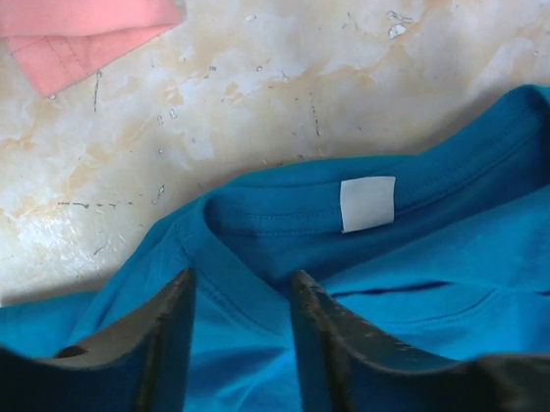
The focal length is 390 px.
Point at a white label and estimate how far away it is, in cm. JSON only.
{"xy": [367, 205], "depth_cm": 17.6}
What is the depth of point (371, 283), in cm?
16.0
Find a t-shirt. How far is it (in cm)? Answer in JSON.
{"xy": [450, 277], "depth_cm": 15.4}
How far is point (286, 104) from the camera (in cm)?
18.8
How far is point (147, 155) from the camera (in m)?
0.191
